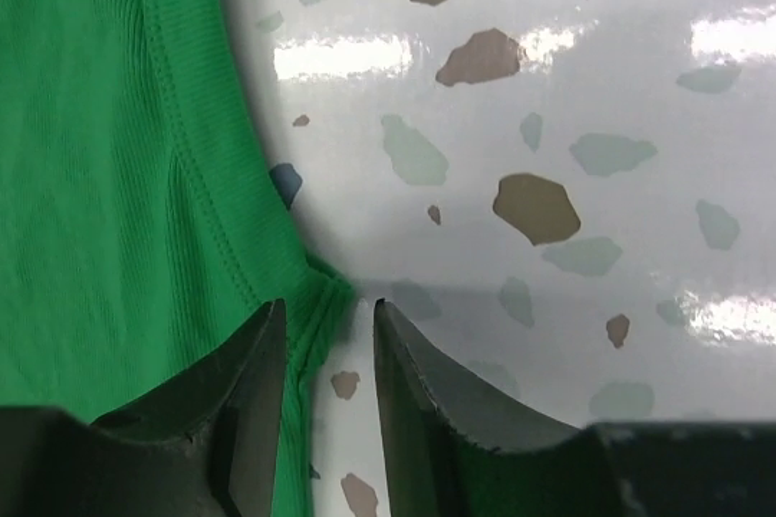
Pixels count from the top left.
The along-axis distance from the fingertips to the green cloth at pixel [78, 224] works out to 5.2 cm.
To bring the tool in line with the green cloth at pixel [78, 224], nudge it left.
